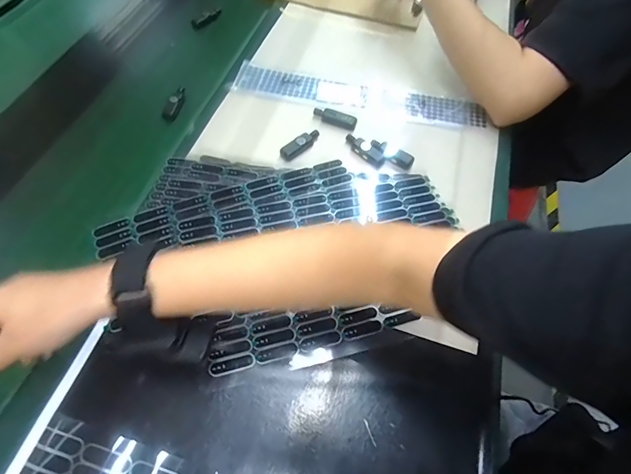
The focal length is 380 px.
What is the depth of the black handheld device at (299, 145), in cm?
47.7
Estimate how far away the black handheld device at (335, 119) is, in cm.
50.3
